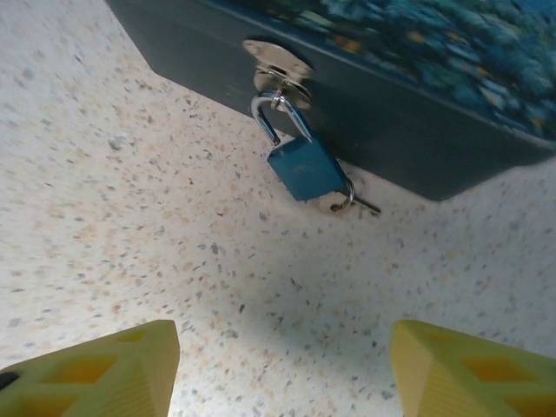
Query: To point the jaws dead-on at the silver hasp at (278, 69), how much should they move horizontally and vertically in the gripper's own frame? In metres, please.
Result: Left by 0.002 metres, up by 0.065 metres.
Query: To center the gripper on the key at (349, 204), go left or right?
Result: Right.
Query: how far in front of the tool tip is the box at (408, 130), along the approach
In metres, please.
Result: Approximately 0.042 metres.
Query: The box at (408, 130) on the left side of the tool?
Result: No.
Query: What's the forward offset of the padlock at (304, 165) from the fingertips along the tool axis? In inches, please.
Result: Approximately 2.5 inches.
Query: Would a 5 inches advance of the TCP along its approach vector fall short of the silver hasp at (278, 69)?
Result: No.
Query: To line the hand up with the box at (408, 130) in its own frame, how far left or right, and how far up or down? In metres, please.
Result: Right by 0.040 metres, up by 0.047 metres.
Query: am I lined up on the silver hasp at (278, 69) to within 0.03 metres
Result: No.
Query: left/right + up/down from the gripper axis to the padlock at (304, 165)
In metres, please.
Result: Right by 0.008 metres, up by 0.029 metres.
